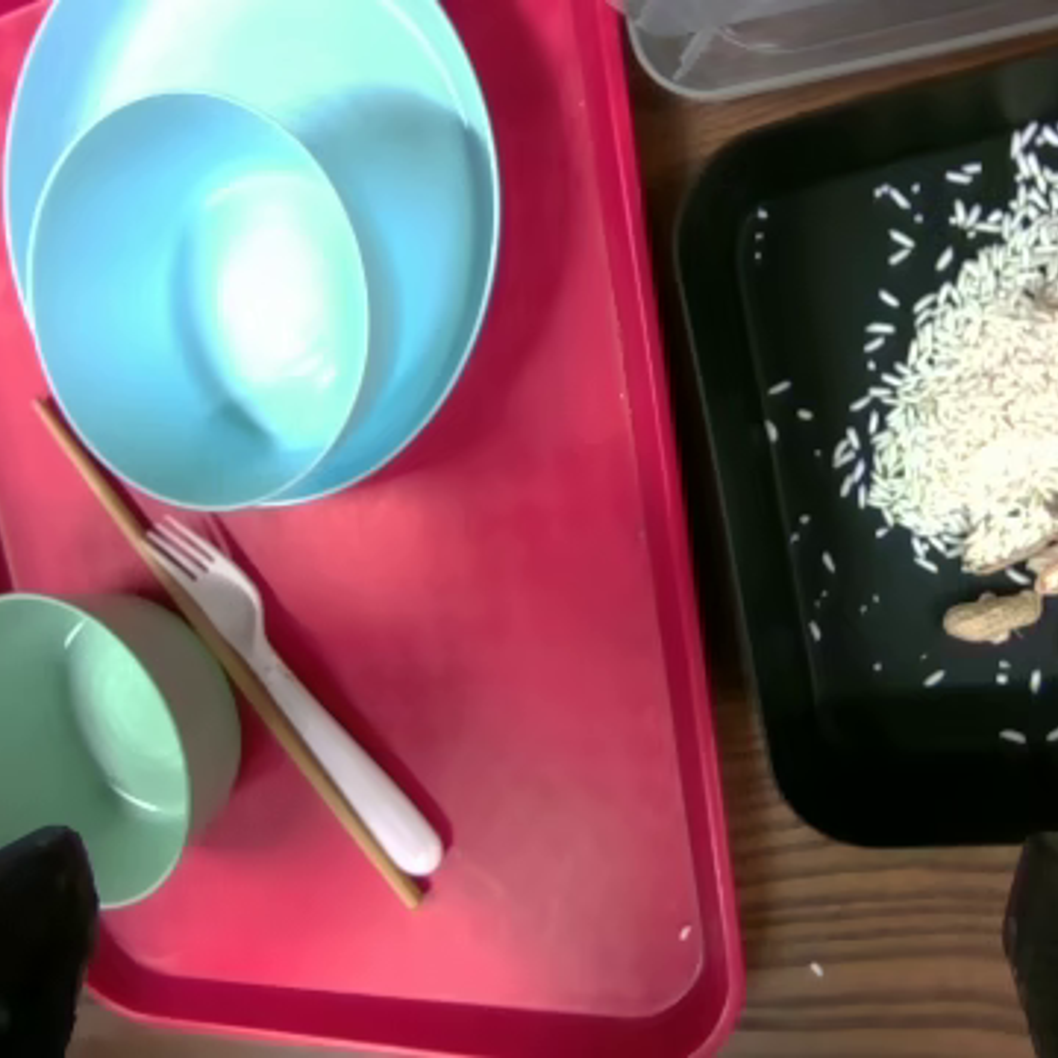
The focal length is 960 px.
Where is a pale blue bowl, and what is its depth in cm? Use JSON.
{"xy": [195, 254], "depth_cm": 32.5}
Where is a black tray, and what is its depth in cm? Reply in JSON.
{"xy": [900, 774], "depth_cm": 28.1}
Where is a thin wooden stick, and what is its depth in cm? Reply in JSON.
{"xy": [242, 674], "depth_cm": 35.3}
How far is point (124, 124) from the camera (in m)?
0.274
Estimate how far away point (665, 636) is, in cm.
30.0
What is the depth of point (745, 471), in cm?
27.1
